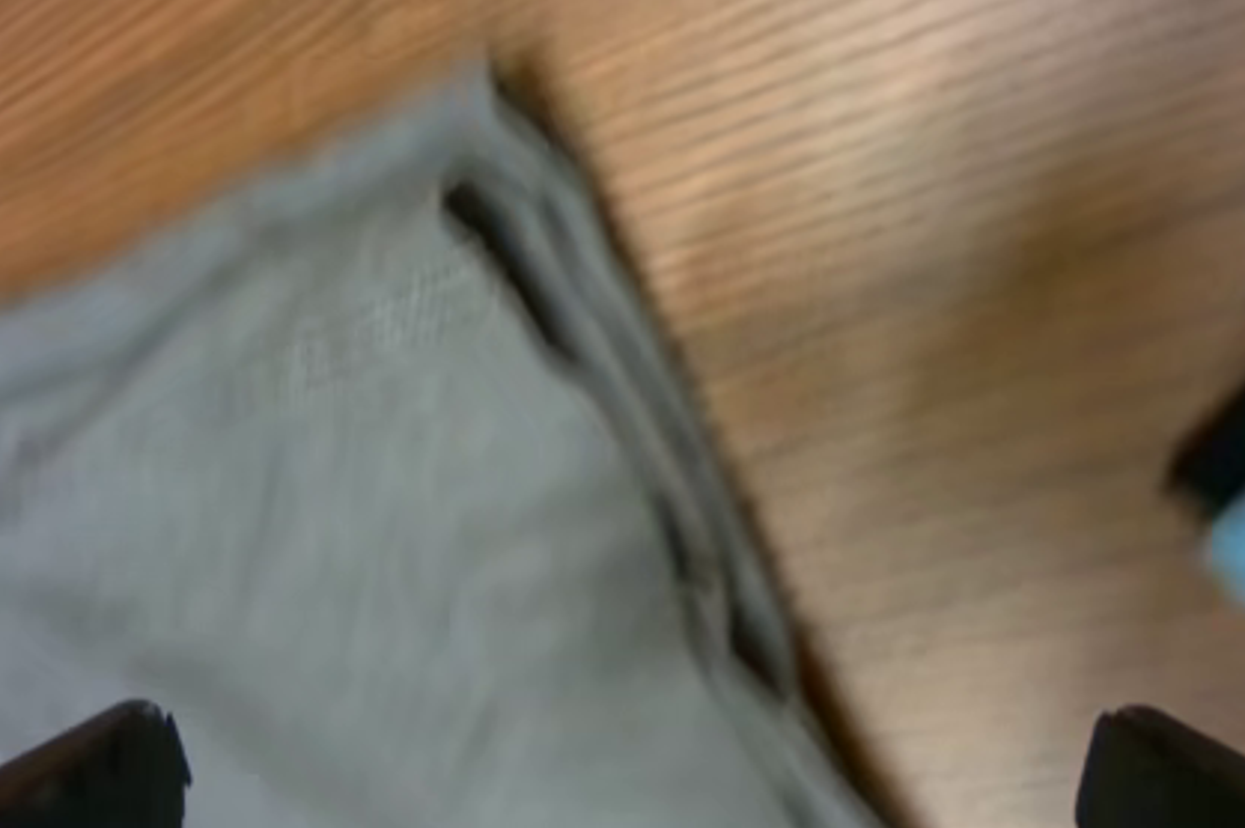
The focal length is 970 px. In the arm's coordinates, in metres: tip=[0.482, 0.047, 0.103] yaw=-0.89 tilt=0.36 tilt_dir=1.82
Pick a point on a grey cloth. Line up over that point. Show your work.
Grey cloth: pixel (245, 489)
Where the gripper would land: (809, 434)
Error right in the image: about -0.143 m
Error up in the image: about -0.031 m
Image right, in the arm's axes = (cos(yaw), sin(yaw)) = (cos(-0.89), sin(-0.89)) = (0.629, -0.777)
Image up, in the arm's axes = (-sin(yaw), cos(yaw)) = (0.777, 0.629)
Move = error right * image right + error up * image up = -0.143 * (0.629, -0.777) + (-0.031) * (0.777, 0.629) = (-0.114, 0.092) m
New position = tip + move = (0.482, 0.047) + (-0.114, 0.092) = (0.368, 0.139) m
Distance to move = sqrt((-0.114)^2 + 0.092^2) = 0.146 m
Already lined up (within 0.02 m)? 0.146 >= 0.02, so no
